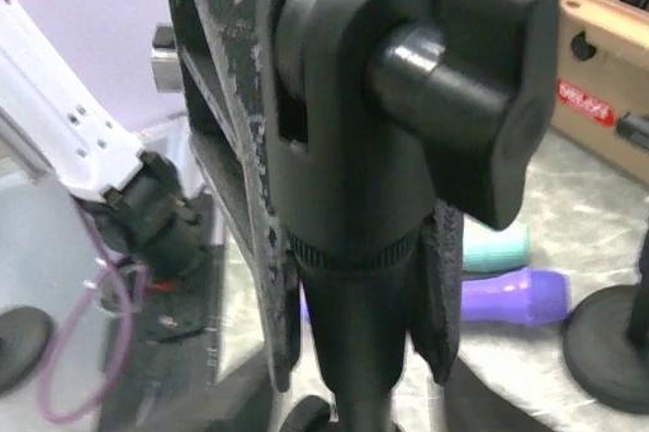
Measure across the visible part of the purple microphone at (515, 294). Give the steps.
Actual size ≈ 4.2 cm
Edge pixels: (515, 271), (515, 323)
Apparent size = 323 - 271 = 52 px
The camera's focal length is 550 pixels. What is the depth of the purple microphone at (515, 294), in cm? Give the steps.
Depth = focal length * actual size / apparent size = 550 * 4.2 / 52 = 44.4 cm
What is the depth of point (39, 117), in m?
0.420
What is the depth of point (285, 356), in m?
0.100
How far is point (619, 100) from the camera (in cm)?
47.1
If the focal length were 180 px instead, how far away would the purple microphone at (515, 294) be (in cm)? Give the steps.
Depth = focal length * actual size / apparent size = 180 * 4.2 / 52 = 14.5 cm
